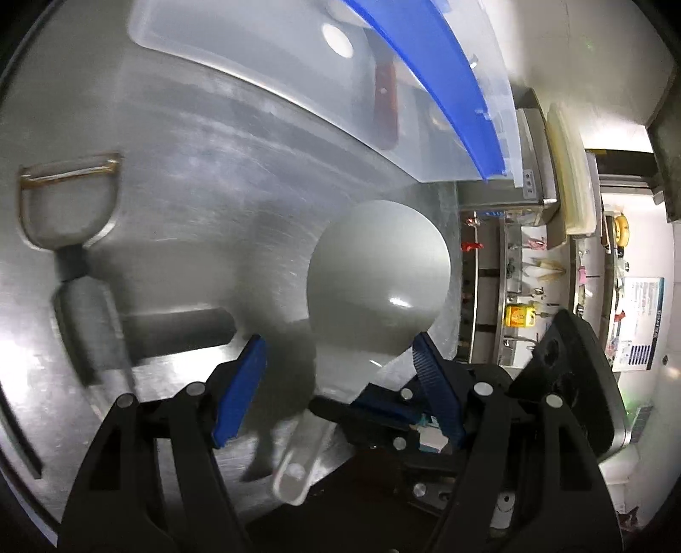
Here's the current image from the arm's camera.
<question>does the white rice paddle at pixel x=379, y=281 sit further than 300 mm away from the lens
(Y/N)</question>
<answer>N</answer>
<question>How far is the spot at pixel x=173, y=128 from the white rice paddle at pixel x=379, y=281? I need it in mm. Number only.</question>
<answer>139</answer>
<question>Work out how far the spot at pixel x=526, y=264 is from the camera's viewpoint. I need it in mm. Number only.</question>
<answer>2360</answer>
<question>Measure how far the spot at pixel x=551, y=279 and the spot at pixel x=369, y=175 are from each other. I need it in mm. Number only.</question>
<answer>2992</answer>
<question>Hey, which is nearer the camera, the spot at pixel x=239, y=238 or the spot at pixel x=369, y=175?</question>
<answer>spot at pixel x=239, y=238</answer>
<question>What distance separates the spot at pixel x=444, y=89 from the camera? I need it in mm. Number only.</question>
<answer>103</answer>
